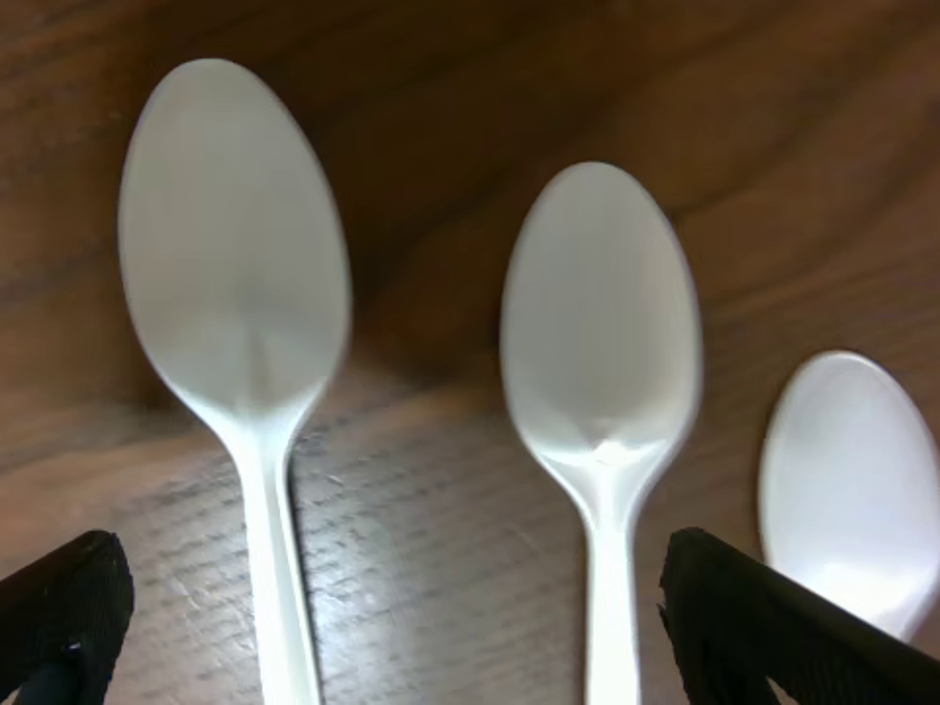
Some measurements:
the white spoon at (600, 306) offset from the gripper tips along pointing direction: 0.04 m
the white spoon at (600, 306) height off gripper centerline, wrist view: up: 0.03 m
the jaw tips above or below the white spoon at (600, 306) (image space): below
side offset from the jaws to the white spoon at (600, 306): right: 0.04 m
